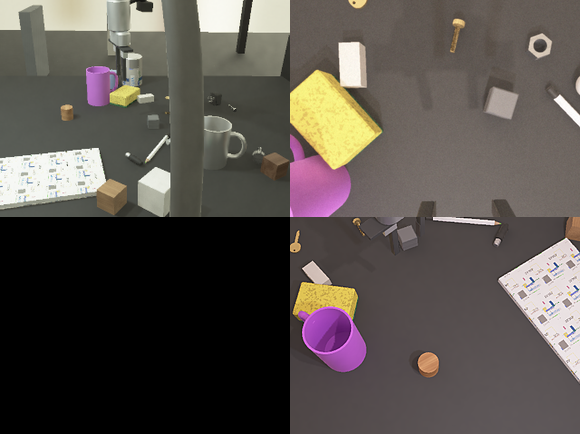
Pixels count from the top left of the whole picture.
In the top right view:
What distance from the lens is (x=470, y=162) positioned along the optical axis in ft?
0.969

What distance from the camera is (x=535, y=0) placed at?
0.963ft

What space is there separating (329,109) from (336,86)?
0.093 ft

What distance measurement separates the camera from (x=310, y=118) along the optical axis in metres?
0.272

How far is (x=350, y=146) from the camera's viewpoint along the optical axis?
0.880ft

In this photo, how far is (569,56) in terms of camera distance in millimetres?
289

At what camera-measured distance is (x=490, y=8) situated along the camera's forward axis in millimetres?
297

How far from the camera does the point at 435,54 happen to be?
0.301m

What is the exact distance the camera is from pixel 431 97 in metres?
0.300

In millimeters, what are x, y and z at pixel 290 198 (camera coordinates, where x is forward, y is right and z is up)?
(204, -116, -73)

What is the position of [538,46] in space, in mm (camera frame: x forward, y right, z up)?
(292, 128, 77)

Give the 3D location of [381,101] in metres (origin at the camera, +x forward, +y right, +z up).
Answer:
(0.305, -0.065, 0.009)

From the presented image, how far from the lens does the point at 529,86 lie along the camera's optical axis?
29.2 centimetres
